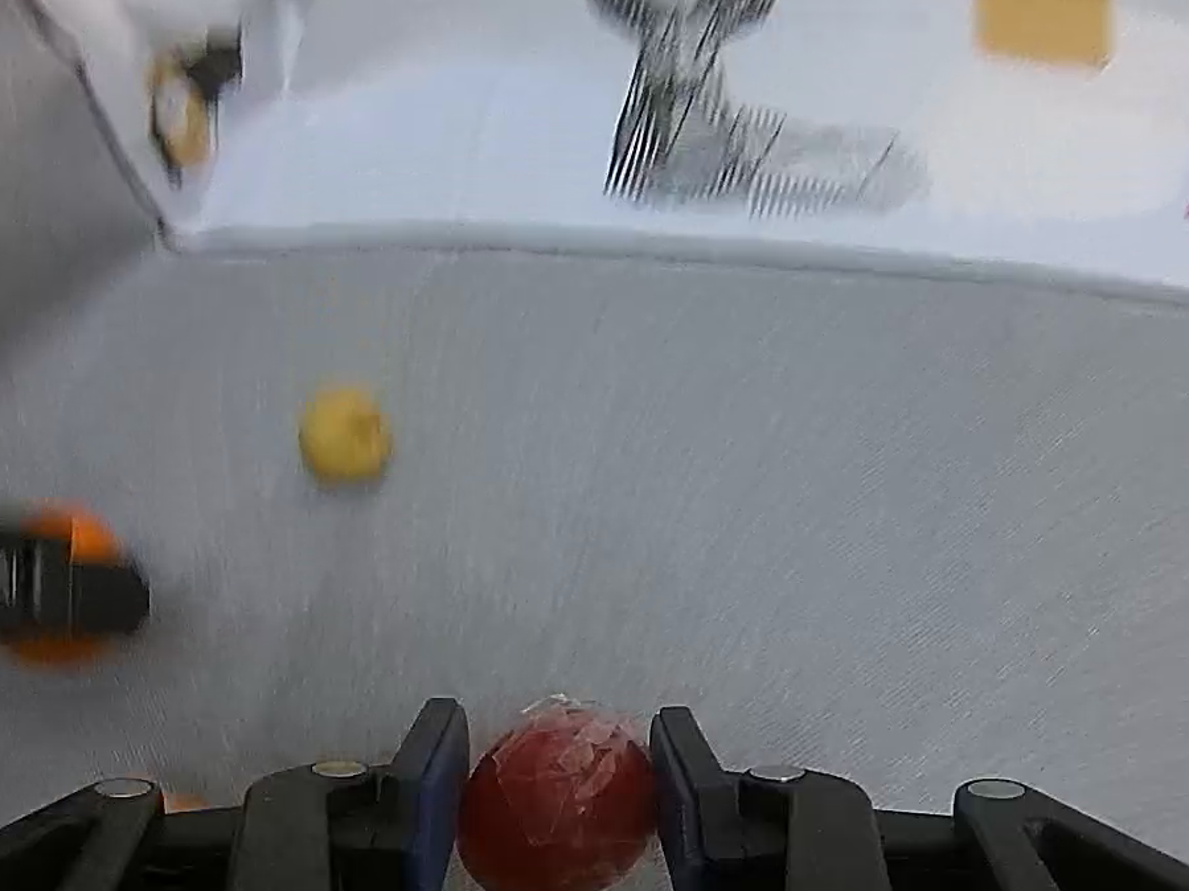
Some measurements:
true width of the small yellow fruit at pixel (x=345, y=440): 27 mm.
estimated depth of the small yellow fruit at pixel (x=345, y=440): 274 mm.
